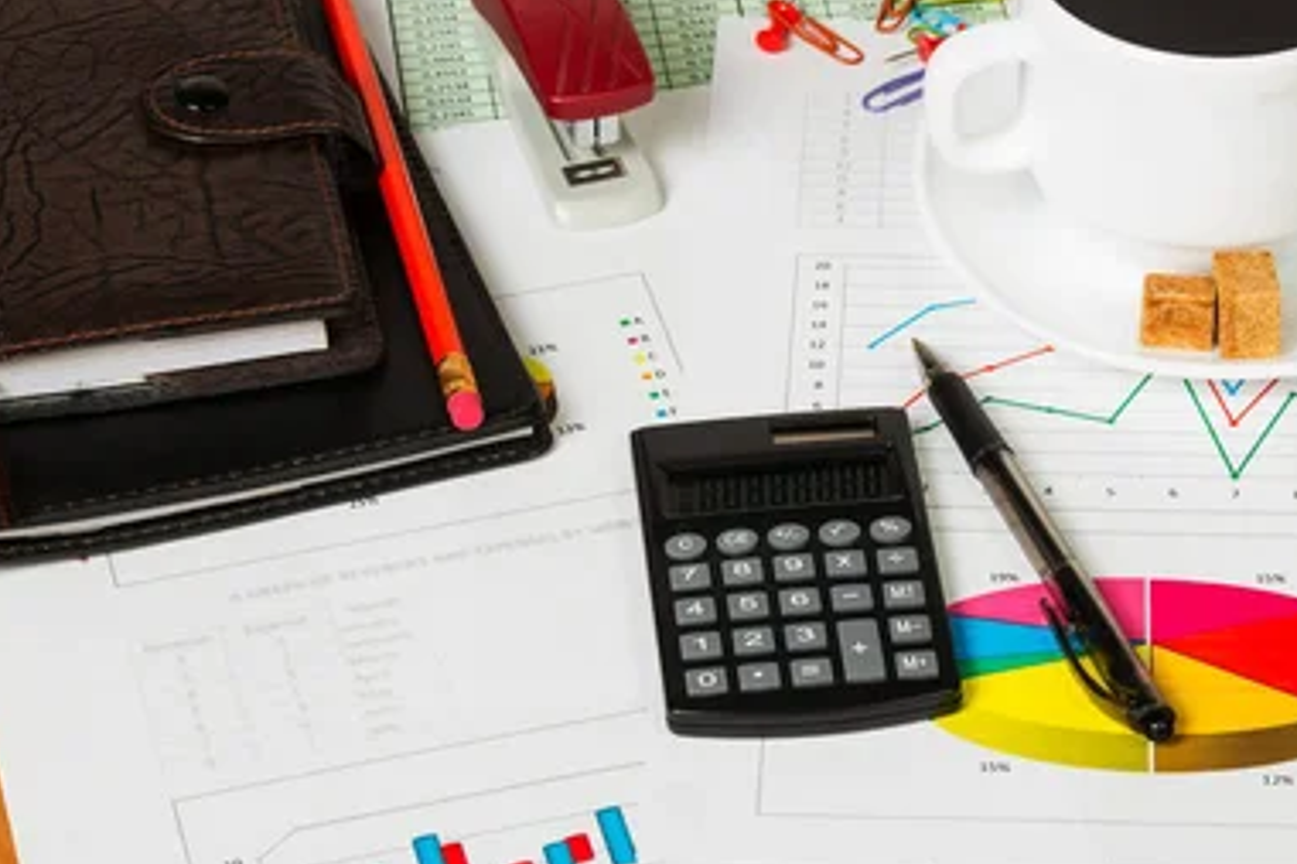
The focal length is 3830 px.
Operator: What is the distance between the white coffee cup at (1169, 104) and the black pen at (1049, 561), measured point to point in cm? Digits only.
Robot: 10.5
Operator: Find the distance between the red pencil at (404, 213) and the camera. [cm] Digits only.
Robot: 90.4
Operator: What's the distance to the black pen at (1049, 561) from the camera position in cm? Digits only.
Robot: 84.1
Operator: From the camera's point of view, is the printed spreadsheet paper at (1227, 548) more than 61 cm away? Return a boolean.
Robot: true
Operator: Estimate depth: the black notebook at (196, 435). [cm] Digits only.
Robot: 86.2
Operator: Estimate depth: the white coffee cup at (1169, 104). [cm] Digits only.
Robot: 84.8
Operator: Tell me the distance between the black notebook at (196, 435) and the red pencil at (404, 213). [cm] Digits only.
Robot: 8.0
